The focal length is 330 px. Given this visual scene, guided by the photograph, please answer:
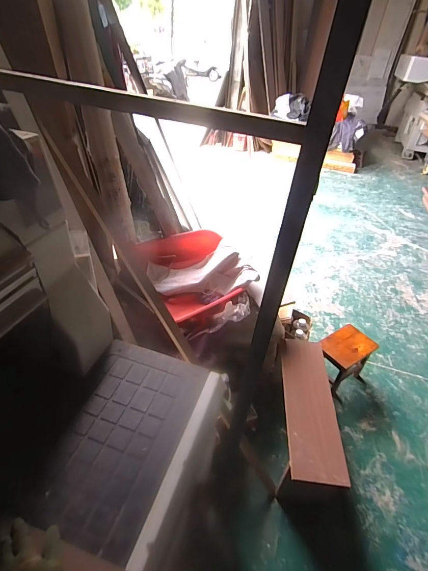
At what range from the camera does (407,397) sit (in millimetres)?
1985

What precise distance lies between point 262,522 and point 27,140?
1.569 m

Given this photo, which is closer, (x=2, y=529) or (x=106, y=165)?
(x=2, y=529)

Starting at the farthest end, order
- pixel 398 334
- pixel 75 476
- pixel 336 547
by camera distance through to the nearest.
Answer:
pixel 398 334
pixel 336 547
pixel 75 476

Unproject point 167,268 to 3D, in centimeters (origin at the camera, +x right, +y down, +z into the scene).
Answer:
(-23.1, -8.5, 165.2)

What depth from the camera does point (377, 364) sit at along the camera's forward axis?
7.170 feet

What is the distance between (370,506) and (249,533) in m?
0.570

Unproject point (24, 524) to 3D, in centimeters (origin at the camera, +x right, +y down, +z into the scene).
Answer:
(-34.3, 43.2, 60.3)

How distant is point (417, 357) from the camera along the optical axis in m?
2.286

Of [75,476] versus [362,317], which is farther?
[362,317]

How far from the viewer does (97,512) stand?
655mm

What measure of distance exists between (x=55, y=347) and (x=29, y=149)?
0.463 m

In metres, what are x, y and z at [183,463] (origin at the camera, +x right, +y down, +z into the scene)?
(-0.068, 0.396, 0.739)

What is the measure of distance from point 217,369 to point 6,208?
3.502 ft

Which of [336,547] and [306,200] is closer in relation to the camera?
[306,200]

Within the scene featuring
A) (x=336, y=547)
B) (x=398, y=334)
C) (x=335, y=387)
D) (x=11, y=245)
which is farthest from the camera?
(x=398, y=334)

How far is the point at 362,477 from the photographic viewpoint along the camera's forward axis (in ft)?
5.200

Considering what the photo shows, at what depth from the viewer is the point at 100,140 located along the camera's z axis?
137.4 centimetres

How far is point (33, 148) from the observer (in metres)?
0.643

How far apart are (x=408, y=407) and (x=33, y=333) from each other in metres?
2.028

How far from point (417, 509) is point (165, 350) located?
1.326 metres

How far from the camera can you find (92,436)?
0.775m

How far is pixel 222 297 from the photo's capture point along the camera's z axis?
5.321 feet
